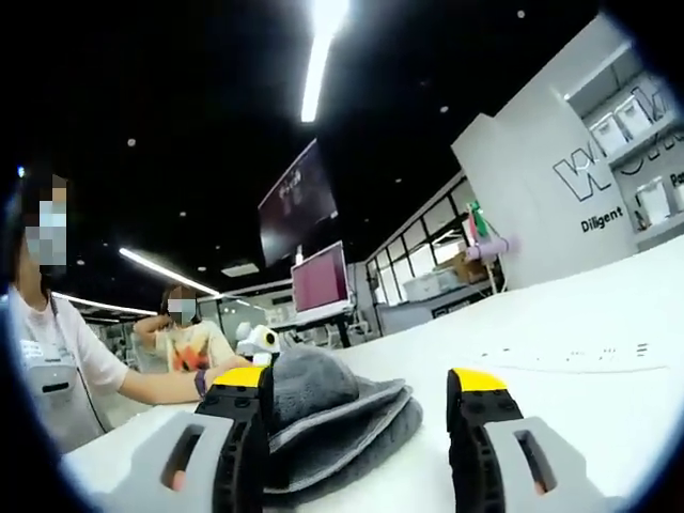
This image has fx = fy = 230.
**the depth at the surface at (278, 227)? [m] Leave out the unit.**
1.00

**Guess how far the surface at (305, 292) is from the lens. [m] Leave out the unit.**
0.99

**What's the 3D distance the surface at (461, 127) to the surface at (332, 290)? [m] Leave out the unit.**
2.83

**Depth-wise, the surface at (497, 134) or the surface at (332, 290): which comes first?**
surface at (332, 290)

